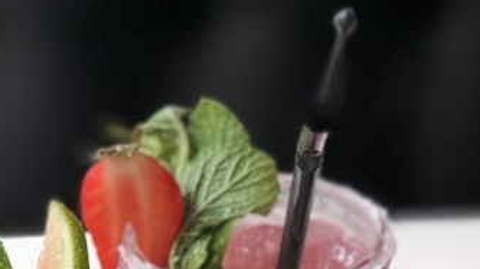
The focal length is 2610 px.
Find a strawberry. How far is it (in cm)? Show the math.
Location: (130, 204)
Opposite edges: (117, 147), (150, 262)
Span in pixels = √((150 - 117)² + (262 - 147)²) = 120 px
Actual span ≈ 2.9 cm
Depth = focal length · actual span / span in pixels = 2610 · 2.9 / 120 = 63.1 cm
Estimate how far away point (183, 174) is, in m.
0.66
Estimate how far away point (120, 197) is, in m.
0.64
